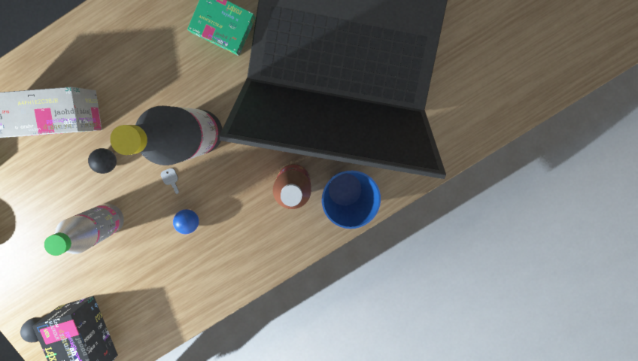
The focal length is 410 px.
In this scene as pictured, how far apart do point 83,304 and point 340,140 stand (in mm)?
528

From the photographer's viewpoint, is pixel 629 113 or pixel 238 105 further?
pixel 629 113

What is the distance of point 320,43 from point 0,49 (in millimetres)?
1145

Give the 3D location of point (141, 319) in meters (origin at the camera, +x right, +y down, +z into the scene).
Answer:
(-0.325, 0.254, 0.750)

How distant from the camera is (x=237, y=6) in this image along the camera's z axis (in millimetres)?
650

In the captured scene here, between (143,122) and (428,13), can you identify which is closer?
(143,122)

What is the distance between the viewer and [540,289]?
0.480 m

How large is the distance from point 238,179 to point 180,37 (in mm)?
254

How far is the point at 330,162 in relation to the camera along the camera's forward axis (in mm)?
721

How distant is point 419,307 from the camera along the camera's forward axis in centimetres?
58.8

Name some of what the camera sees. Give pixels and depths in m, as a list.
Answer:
- bottle (84, 230): 0.605 m
- key (170, 178): 0.712 m
- box (48, 111): 0.618 m
- ball (186, 221): 0.685 m

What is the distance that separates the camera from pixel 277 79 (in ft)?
2.249

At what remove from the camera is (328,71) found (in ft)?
2.249

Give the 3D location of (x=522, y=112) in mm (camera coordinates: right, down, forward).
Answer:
(358, -120, 721)

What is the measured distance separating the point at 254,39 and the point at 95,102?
28.6 cm

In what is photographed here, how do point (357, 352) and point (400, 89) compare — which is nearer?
point (357, 352)

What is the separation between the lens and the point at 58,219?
0.718 metres

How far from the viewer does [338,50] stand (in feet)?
2.235
